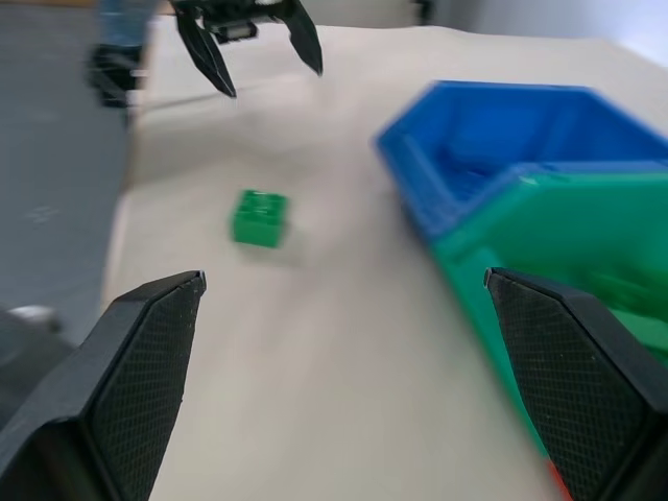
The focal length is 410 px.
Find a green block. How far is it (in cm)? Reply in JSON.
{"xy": [261, 214], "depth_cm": 25.4}
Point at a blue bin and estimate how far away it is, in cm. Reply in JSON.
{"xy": [467, 141], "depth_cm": 32.2}
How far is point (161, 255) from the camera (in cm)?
25.4
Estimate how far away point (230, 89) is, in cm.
30.5
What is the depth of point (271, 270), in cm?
25.6
